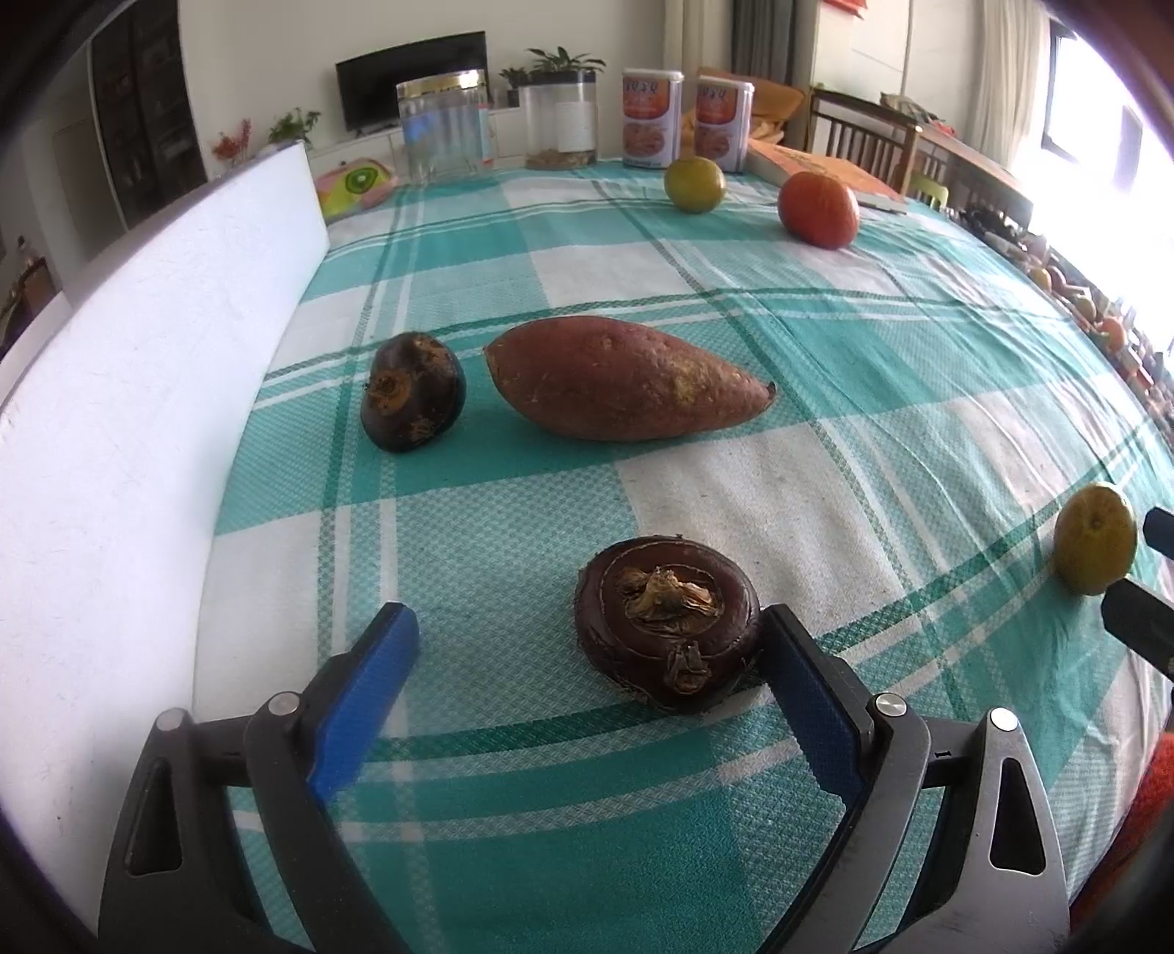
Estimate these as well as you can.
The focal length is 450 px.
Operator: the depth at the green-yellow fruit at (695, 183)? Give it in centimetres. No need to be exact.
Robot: Roughly 28 cm.
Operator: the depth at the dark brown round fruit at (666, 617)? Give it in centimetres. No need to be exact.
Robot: Roughly 10 cm.
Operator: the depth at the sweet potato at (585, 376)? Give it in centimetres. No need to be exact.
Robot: Roughly 13 cm.
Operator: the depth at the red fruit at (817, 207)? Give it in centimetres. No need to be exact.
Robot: Roughly 25 cm.
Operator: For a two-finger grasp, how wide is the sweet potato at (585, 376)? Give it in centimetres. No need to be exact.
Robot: Roughly 4 cm.
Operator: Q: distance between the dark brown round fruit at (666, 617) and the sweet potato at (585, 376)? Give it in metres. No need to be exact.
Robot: Roughly 0.07 m.
